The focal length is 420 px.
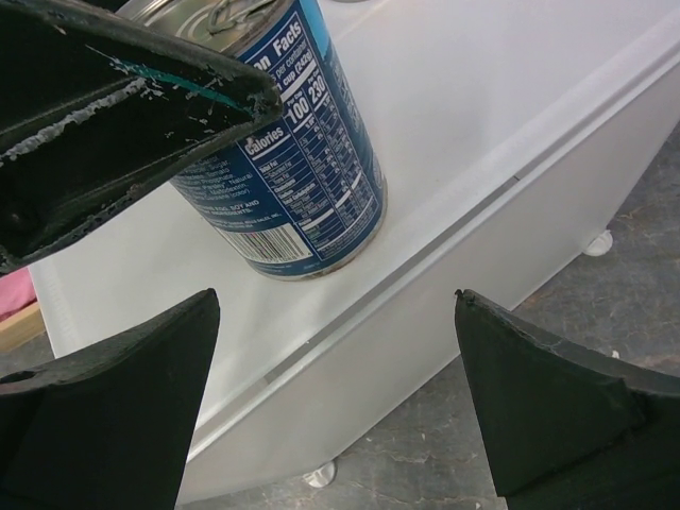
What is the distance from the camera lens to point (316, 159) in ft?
0.472

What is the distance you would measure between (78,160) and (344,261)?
0.119 m

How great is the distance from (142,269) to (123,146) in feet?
0.496

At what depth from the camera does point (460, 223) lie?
0.194 m

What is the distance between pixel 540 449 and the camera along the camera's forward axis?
0.286 ft

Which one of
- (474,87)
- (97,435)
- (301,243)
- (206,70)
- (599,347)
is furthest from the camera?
(599,347)

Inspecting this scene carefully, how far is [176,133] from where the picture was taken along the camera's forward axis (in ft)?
0.354

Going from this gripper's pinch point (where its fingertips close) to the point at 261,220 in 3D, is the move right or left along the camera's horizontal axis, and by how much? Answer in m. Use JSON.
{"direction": "left", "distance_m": 0.027}

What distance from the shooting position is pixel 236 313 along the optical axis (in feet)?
0.687

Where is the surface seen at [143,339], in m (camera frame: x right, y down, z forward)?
(-0.046, 0.020, 0.097)

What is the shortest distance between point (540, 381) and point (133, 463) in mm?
88

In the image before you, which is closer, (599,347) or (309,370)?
(309,370)

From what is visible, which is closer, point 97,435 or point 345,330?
point 97,435

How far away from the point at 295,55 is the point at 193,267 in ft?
0.471

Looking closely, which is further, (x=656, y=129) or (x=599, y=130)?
(x=656, y=129)

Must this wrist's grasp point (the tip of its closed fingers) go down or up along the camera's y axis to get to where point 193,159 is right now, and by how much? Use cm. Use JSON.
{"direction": "up", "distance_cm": 4.3}

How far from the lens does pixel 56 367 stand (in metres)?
0.081

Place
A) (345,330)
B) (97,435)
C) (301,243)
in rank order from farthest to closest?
(345,330)
(301,243)
(97,435)

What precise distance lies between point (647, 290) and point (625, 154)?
24.5 cm

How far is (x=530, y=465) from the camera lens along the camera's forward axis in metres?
0.092

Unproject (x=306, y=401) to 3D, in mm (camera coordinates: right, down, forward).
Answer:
(-19, 82, 234)

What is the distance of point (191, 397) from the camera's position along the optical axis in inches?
4.82

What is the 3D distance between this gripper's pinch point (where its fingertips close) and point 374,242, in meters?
0.060

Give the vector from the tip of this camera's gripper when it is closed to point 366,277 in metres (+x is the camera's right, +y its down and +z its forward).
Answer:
(0.014, -0.007, 0.046)

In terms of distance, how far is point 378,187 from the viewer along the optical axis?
0.187m

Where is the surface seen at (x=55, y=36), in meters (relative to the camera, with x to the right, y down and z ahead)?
(-0.061, -0.047, 0.087)

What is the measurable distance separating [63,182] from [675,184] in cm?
58.8
